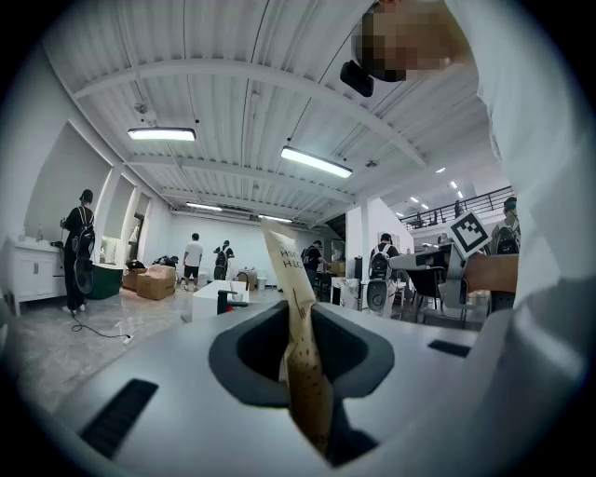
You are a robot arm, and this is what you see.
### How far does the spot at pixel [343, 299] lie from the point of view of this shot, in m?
The estimated depth of the spot at pixel [343, 299] from the camera is 2.654 m.

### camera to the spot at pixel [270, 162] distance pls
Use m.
The camera sees the spot at pixel [270, 162] at a depth of 2.451 m.

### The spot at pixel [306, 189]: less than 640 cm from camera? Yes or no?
Yes

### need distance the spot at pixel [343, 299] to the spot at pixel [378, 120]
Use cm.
The Euclidean distance from the spot at pixel [343, 299] to the spot at pixel [378, 120] measures 305.4 cm.

